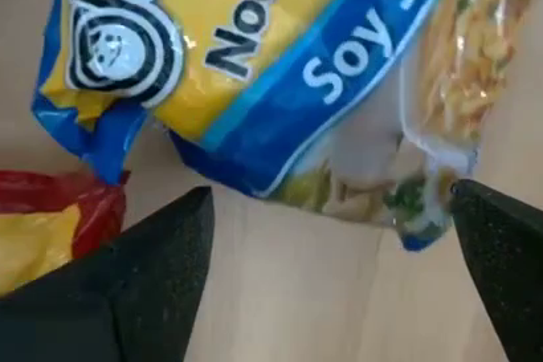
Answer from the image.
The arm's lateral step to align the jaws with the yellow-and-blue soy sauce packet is 18 millimetres to the left.
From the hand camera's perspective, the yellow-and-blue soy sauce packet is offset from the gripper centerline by 51 millimetres up.
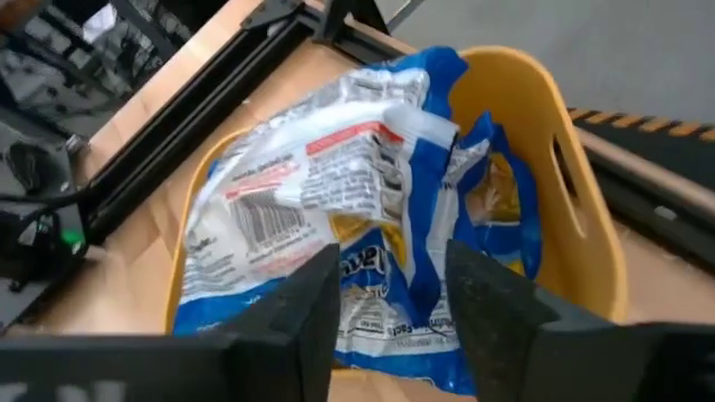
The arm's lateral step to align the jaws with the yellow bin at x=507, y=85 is 60 millimetres to the right.
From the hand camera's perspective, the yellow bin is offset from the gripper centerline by 48 millimetres up.
